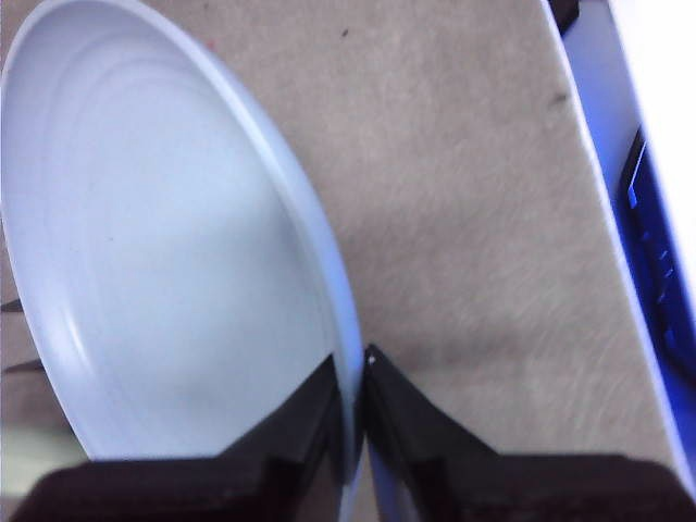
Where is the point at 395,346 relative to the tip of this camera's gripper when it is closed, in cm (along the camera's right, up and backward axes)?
(2.5, -2.7, -20.9)

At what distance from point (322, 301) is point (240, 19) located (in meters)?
0.374

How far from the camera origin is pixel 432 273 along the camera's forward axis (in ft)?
1.056

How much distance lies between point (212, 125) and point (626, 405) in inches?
10.02

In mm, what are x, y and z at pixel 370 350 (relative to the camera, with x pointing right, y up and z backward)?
(4, -23, -126)

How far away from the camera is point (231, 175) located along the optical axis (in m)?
0.145

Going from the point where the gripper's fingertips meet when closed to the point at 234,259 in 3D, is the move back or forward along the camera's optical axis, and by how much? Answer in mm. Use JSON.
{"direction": "forward", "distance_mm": 36}

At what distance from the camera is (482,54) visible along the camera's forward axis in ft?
1.019

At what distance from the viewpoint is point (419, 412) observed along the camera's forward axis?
93 millimetres

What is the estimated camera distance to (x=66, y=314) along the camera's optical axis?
0.212m

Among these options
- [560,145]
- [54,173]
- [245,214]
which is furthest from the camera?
[560,145]

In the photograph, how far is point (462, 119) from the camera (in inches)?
12.44

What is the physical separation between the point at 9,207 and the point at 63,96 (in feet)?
0.191

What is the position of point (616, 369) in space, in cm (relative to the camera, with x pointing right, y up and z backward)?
(14.2, -5.9, -27.1)

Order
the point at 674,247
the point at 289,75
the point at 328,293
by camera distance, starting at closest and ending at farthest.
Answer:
the point at 328,293, the point at 674,247, the point at 289,75

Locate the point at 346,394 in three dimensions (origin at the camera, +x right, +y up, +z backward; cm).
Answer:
(-0.2, -2.9, -10.8)

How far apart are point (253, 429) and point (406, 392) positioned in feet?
0.103

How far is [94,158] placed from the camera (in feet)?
0.596

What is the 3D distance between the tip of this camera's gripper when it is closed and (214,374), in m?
0.078

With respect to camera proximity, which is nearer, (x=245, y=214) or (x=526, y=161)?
(x=245, y=214)

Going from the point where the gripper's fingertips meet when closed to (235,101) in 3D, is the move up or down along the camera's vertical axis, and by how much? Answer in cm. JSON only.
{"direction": "up", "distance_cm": 6.7}

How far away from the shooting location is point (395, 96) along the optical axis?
1.111ft

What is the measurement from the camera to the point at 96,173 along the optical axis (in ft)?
0.607

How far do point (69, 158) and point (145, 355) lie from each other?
81mm

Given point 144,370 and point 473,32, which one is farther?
point 473,32

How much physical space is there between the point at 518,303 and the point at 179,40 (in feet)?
0.778
